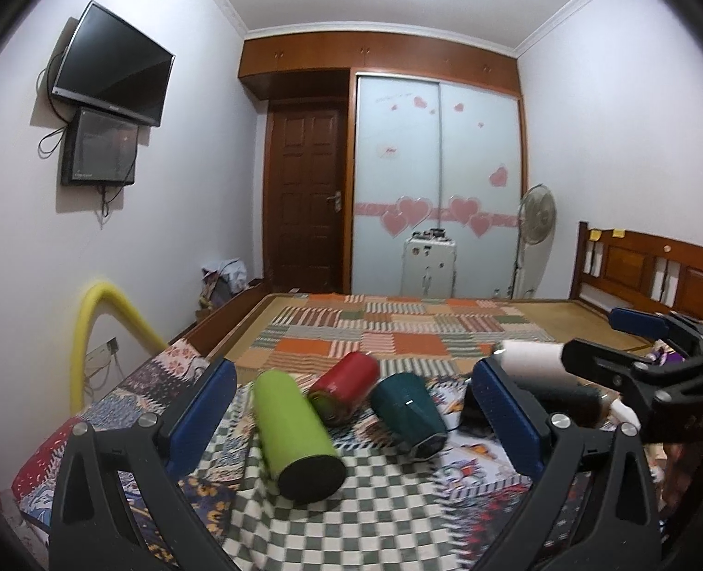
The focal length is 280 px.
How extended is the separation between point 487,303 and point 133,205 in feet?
6.226

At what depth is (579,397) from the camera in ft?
0.768

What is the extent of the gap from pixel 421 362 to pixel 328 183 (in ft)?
7.579

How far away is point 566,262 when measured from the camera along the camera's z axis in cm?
156.9

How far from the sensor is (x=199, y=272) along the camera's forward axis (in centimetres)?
178.6

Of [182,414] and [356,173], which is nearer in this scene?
[182,414]

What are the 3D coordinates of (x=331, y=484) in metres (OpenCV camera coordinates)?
(-0.018, 0.176, 0.205)

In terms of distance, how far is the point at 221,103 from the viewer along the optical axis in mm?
1709

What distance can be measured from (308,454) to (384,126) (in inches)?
90.75

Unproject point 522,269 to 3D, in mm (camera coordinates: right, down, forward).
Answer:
(1399, -126, 2027)

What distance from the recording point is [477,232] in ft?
7.107

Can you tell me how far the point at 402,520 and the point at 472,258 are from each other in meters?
2.300

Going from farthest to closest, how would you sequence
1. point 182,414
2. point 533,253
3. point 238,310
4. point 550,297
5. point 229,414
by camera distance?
point 533,253
point 550,297
point 238,310
point 229,414
point 182,414

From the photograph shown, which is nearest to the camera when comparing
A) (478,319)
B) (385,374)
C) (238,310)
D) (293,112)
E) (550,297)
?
(385,374)

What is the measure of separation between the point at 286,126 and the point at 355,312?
91.24 inches

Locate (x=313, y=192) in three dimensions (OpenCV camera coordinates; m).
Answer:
(-0.383, -0.932, 2.740)

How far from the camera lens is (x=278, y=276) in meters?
2.974

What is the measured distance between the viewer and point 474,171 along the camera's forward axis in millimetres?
2041

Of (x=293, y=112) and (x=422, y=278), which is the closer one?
(x=422, y=278)

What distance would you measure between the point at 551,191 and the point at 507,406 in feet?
7.592

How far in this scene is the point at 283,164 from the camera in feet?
8.782

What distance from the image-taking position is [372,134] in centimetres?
202.3
